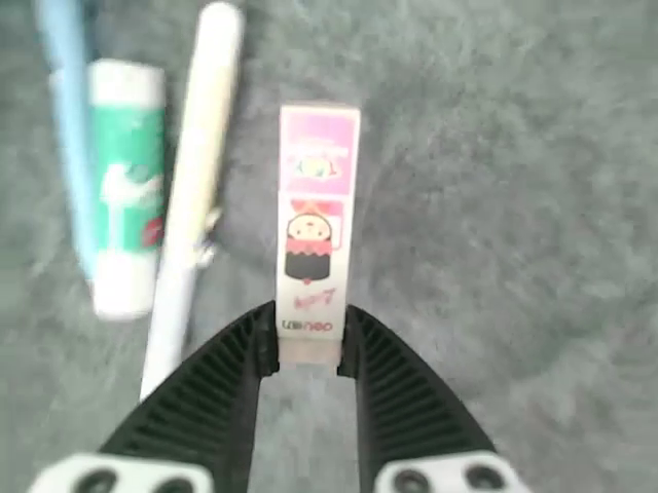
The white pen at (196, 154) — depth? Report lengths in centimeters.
15.3 centimeters

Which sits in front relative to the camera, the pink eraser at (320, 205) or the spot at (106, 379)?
The pink eraser at (320, 205)

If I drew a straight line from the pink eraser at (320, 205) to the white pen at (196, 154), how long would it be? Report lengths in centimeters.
6.0 centimeters

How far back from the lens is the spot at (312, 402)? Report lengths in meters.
0.192 meters

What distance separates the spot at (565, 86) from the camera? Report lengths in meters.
0.163 meters

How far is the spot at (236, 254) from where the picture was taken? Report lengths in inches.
6.9 inches

